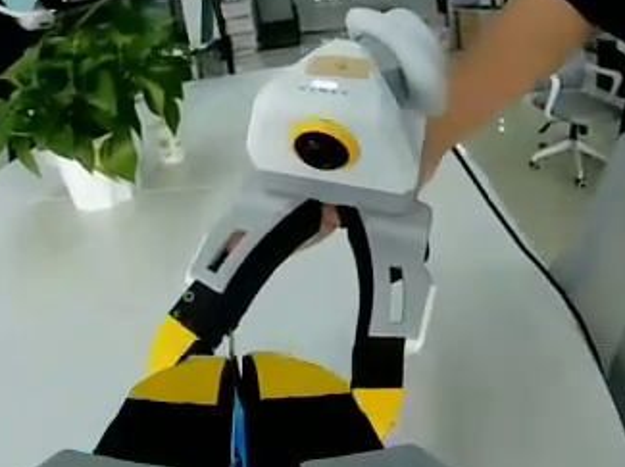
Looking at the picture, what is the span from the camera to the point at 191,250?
1.639 ft

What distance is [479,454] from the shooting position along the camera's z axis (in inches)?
9.43

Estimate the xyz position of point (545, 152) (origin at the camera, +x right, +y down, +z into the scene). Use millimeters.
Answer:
(1429, -417, 2135)

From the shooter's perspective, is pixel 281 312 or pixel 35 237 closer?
pixel 281 312

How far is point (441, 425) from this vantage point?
26.7 cm

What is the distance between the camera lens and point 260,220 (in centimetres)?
19.7

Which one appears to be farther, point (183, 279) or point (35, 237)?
point (35, 237)

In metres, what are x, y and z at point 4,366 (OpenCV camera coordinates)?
(-0.307, 0.155, 0.318)

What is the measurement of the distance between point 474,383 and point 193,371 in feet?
0.868

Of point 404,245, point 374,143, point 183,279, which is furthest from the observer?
point 183,279

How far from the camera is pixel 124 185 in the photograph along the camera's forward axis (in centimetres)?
62.9

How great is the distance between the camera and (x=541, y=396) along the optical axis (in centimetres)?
26.6

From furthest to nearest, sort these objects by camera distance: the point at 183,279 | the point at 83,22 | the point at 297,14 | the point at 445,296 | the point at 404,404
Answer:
1. the point at 297,14
2. the point at 83,22
3. the point at 183,279
4. the point at 445,296
5. the point at 404,404

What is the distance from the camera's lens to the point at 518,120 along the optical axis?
113.44 inches

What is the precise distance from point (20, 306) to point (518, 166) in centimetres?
249.0

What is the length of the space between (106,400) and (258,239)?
0.761ft

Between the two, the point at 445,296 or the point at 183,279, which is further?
the point at 183,279

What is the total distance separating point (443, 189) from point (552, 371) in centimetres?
33.4

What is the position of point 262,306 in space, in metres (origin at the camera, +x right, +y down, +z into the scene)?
(-0.048, 0.074, 0.402)

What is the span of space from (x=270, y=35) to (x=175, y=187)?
16.362 ft

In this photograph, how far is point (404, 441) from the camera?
26.1cm

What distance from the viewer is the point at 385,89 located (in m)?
0.147

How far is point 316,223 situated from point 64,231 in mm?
535
